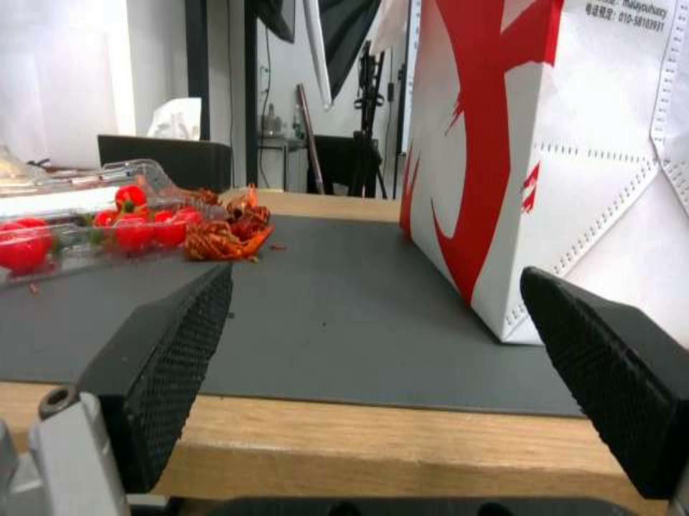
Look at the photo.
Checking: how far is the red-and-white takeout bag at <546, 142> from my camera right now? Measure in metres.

About 0.202 metres.

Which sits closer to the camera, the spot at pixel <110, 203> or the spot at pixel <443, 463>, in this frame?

The closer one is the spot at pixel <443, 463>.

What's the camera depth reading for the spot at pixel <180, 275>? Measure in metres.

Depth: 0.305 metres.

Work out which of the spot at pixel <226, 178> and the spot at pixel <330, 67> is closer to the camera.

That would be the spot at pixel <226, 178>.

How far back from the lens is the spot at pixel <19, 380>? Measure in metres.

Approximately 0.175 metres.

